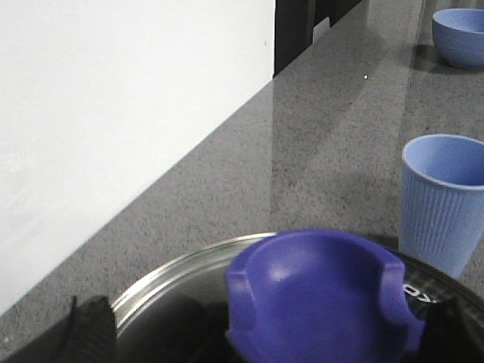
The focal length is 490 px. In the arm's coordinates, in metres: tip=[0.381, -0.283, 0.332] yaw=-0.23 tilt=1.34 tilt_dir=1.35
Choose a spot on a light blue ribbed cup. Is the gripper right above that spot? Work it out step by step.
Light blue ribbed cup: pixel (457, 175)
Spot straight below the gripper: (268, 360)
Gap right in the image ≈ 0.160 m
Gap up in the image ≈ 0.281 m
Image right, in the arm's axes = (cos(yaw), sin(yaw)) = (cos(-0.23), sin(-0.23)) = (0.974, -0.228)
Image up, in the arm's axes = (-sin(yaw), cos(yaw)) = (0.228, 0.974)
Move = gap right × image right + gap up × image up = 0.160 × (0.974, -0.228) + 0.281 × (0.228, 0.974) = (0.220, 0.237) m
New position = tip + move = (0.381, -0.283) + (0.220, 0.237) = (0.601, -0.046) m
Length of the move = √(0.220² + 0.237²) = 0.323 m
Lined up (within 0.02 m)? 0.323 ≥ 0.02, so no
